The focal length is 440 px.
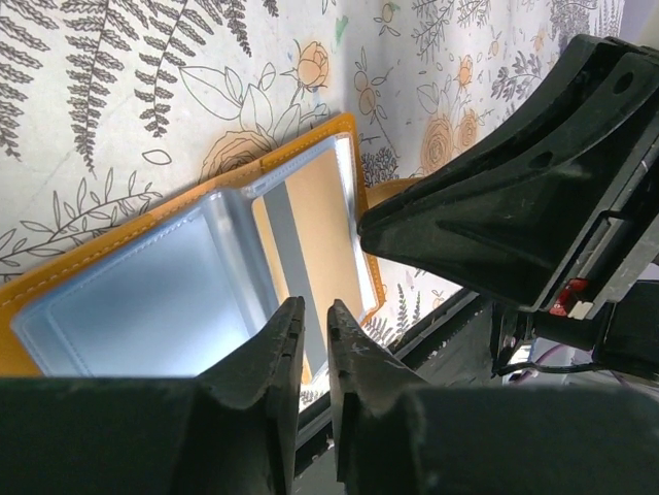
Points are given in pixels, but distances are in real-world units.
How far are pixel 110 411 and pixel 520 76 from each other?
1.260 feet

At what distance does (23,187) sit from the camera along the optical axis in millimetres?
108

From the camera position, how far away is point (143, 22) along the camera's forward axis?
0.12 m

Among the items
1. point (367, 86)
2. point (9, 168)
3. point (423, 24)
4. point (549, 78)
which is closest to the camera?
point (9, 168)

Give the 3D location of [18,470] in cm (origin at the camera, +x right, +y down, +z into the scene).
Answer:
(-2.1, 1.5, 2.9)

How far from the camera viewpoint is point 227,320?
155 millimetres

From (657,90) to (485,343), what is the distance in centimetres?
29.2

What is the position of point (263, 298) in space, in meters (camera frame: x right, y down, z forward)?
(-0.025, 0.019, 0.162)

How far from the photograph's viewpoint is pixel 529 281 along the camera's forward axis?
18.5cm

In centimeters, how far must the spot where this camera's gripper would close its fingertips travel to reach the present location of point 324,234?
4.4

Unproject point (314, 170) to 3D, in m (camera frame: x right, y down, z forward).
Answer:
(-0.006, -0.030, 0.175)

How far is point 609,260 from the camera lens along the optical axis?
171 mm

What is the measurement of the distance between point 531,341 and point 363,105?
375 mm

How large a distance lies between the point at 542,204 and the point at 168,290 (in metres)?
0.14

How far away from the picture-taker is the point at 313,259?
0.18 metres

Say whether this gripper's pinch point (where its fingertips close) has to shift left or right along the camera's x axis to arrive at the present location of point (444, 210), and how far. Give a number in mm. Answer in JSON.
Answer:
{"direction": "right", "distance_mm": 52}

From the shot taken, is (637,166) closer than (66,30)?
No

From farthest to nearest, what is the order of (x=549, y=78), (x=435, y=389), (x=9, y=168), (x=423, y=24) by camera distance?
1. (x=423, y=24)
2. (x=549, y=78)
3. (x=9, y=168)
4. (x=435, y=389)

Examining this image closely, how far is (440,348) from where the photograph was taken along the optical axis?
1.057 feet

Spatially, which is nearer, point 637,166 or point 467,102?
point 637,166

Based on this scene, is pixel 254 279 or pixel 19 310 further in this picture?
pixel 254 279

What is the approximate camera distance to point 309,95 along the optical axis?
0.18 meters

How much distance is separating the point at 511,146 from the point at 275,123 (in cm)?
9.7

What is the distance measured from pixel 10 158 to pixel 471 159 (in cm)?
16.2

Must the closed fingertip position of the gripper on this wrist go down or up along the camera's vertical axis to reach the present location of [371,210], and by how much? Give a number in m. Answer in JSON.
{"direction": "up", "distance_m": 0.037}

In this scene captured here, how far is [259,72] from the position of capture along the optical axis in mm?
157

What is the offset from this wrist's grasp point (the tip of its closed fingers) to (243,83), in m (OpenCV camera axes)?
(-0.024, -0.077, 0.003)
